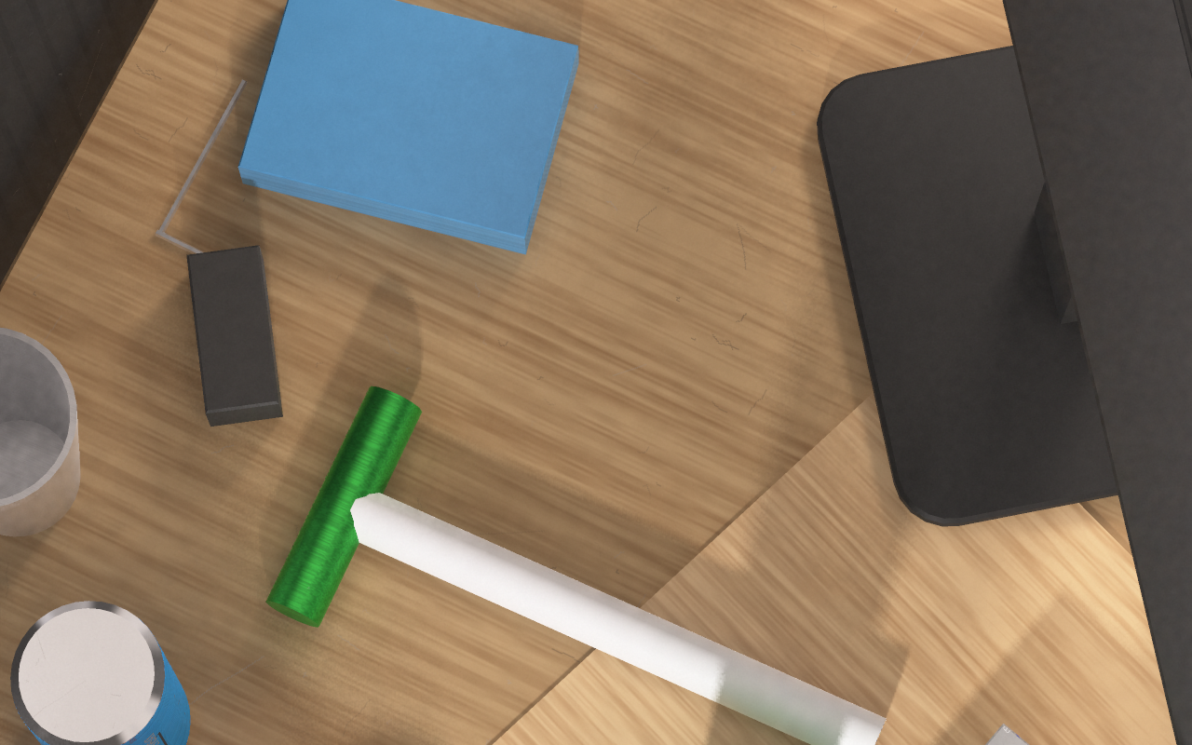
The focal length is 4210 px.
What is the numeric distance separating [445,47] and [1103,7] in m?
0.43

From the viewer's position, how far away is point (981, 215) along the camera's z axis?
1960 millimetres

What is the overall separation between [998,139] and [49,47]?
444 mm

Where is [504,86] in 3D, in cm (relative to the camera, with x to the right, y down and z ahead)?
(-4.3, -13.3, 196.0)

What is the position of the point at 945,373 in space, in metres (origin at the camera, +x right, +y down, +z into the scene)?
(0.161, 0.001, 1.941)

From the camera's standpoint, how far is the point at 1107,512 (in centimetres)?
193.7

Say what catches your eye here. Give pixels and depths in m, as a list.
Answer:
- box (411, 117): 1.956 m
- hammer (527, 588): 1.901 m

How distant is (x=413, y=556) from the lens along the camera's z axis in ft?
6.26

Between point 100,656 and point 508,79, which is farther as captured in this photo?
point 508,79

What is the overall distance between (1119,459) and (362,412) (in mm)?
356

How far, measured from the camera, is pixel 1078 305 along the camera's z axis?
182.2 centimetres

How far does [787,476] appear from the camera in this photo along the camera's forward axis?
76.36 inches

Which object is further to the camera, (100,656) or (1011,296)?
(1011,296)

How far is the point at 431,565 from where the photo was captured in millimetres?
1909

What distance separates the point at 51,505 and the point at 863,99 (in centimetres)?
42.3

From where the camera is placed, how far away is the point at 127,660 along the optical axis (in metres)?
1.80

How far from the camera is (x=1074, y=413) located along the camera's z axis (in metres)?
1.94
